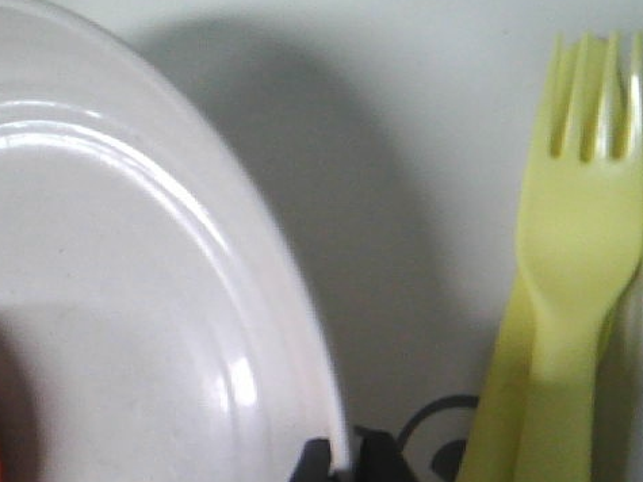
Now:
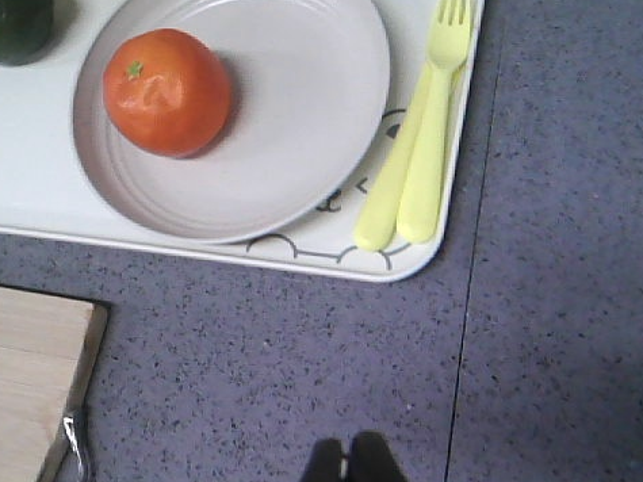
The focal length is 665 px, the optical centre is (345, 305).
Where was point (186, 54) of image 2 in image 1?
out of view
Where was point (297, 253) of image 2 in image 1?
out of view
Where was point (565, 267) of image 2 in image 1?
out of view
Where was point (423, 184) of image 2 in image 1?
out of view
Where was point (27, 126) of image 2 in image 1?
out of view
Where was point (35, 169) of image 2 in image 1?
out of view
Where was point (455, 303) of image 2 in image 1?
out of view
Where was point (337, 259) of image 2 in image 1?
out of view
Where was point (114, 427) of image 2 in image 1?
out of view
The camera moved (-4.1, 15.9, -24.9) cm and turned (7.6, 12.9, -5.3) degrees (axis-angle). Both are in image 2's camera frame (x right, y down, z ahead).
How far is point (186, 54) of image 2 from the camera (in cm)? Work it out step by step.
In image 1: out of view, so can't triangulate
Estimated depth ≈ 36.7 cm
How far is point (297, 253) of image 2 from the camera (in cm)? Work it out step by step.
In image 1: out of view, so can't triangulate
Estimated depth ≈ 38.7 cm
